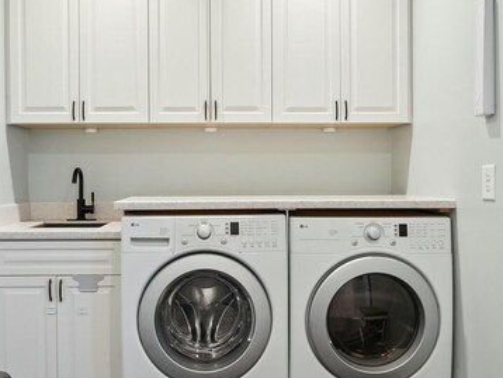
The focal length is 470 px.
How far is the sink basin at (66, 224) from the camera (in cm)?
254.8
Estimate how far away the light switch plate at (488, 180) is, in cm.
170.9
